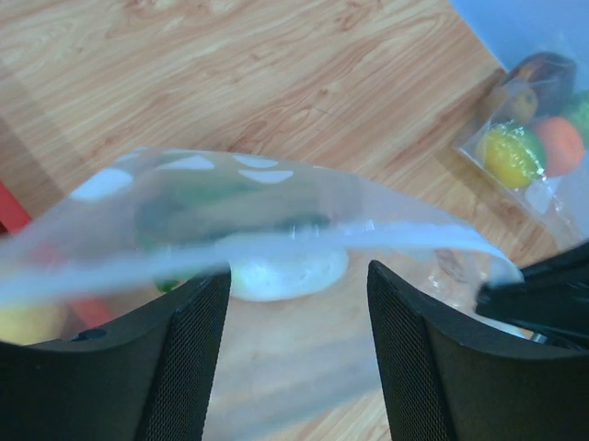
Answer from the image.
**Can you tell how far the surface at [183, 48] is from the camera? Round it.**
0.37 m.

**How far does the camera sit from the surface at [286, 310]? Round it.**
0.34 m.

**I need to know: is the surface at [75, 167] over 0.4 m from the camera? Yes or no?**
No.

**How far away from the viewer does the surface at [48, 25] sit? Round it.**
0.33 m.

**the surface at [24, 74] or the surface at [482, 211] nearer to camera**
The surface at [24, 74].

